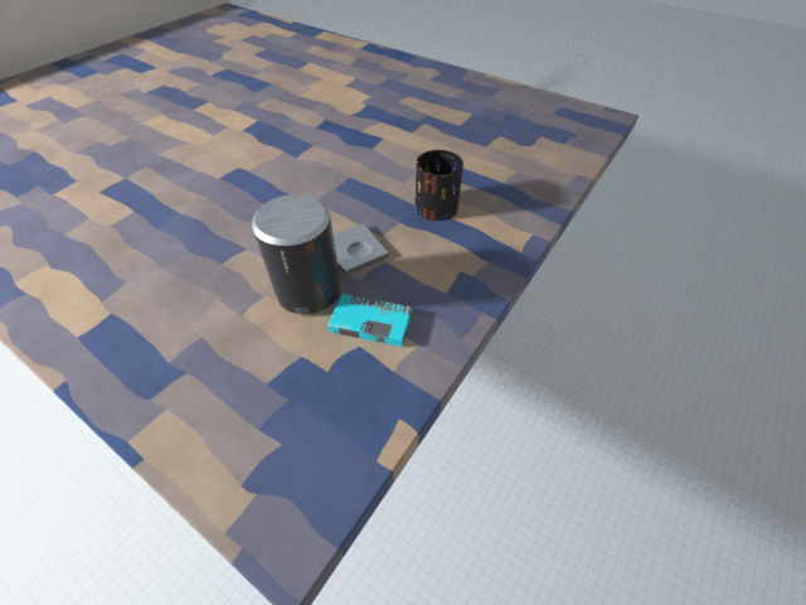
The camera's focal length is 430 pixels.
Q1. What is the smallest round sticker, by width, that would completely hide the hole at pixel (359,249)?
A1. Around 1.2 inches

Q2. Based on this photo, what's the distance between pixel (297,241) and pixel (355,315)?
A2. Around 4.1 inches

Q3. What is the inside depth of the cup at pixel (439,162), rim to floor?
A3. Around 2.6 inches

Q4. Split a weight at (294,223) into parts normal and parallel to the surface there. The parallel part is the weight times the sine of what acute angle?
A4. Around 0°

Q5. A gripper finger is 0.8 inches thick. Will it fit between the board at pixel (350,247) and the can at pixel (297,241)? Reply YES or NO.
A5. NO

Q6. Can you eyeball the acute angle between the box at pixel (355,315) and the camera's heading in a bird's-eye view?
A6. Around 76°

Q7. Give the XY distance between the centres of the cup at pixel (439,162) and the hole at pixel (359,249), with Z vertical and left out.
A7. Around 5.4 inches

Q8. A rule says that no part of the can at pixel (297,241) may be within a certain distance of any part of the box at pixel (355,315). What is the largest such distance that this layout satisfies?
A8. Around 0.2 inches

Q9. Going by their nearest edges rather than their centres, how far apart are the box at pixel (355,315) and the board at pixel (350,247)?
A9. Around 1.5 inches

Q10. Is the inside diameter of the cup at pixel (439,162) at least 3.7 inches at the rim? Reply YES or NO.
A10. NO

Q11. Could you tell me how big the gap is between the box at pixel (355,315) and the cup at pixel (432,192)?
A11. Around 6.3 inches

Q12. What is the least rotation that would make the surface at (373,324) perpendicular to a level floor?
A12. Around 90°

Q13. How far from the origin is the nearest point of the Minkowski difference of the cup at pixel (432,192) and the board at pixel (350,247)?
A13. Around 3.0 inches

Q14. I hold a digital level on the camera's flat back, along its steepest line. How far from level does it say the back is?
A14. Around 40°

